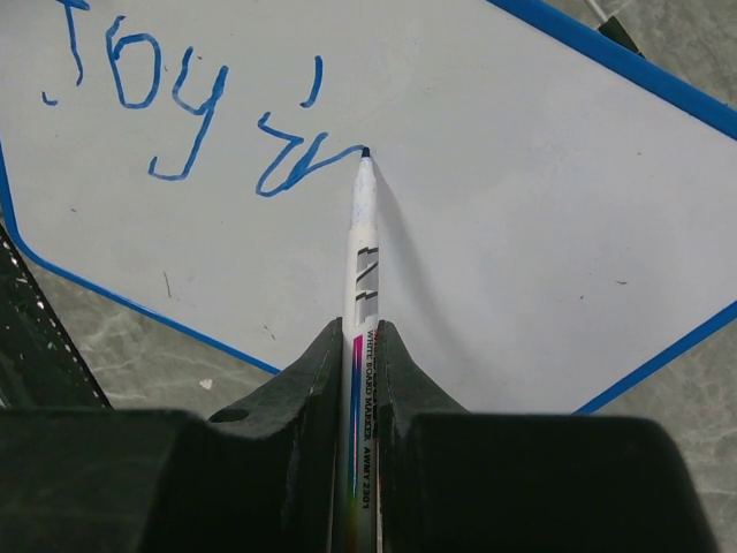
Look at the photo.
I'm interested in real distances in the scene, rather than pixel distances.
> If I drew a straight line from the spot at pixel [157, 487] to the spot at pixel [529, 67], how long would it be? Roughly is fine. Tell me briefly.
Approximately 0.14 metres.
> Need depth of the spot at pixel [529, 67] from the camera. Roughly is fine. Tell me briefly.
Maybe 0.13 metres.
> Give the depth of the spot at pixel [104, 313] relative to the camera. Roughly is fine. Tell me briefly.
Around 0.35 metres.
